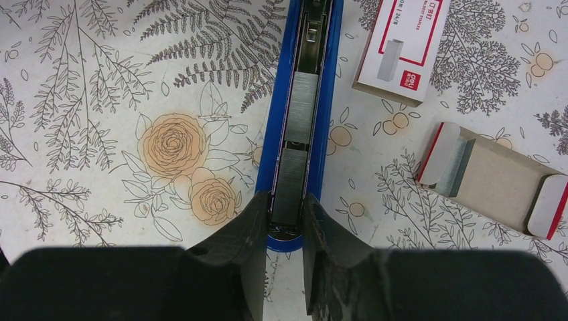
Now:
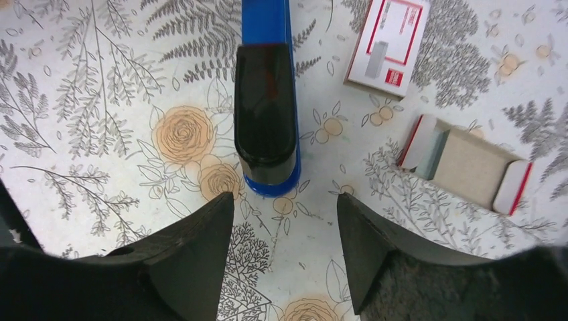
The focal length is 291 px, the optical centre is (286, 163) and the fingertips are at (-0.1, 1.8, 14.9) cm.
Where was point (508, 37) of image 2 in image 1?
[539, 33]
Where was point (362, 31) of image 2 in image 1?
[373, 27]
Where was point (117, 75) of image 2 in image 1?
[101, 80]
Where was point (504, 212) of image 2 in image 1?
[541, 235]
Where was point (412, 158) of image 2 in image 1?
[432, 173]
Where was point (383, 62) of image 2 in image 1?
[398, 63]
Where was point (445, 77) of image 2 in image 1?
[467, 79]
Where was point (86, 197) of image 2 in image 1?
[64, 216]
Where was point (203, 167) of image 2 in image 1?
[195, 182]
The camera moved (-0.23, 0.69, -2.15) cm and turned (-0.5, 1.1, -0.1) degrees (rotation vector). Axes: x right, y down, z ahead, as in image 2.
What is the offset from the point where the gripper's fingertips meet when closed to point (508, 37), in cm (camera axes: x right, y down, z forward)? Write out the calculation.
In image 1: (539, 33)
Lens distortion: small
Corrected for the turn = (539, 33) rotated by (0.5, -1.1, 0.1) degrees = (531, 33)
Shift in x = 531 - 508 = 23 px
Pixels from centre = 531 - 286 = 245 px
Depth = (focal length * move right - pixels from centre * move ahead) / shift = (291 * (-0.23) - 245 * (-2.15)) / 23 = (-66.93 - (-526.75)) / 23 = 459.82 / 23 = 20.0 cm
Right of the camera: about 15.5 cm
Down from the camera: about -8.8 cm
From the fingertips = (right, down, depth) - fingertips = (15.5, -8.8, 20.0) - (-0.1, 1.8, 14.9) = (15.6, -10.6, 5.1) cm
Is that point where the fingertips would close? no
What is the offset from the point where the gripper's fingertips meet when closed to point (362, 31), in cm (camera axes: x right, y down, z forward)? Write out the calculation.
In image 1: (373, 27)
Lens distortion: small
Corrected for the turn = (373, 27) rotated by (0.5, -1.1, 0.1) degrees = (368, 25)
Shift in x = 368 - 362 = 6 px, too small to triangulate
Estimated depth: about 19.0 cm
Right of the camera: about 5.0 cm
Down from the camera: about -8.8 cm
From the fingertips = (right, down, depth) - fingertips = (5.0, -8.8, 19.0) - (-0.1, 1.8, 14.9) = (5.1, -10.6, 4.1) cm
Is that point where the fingertips would close? no
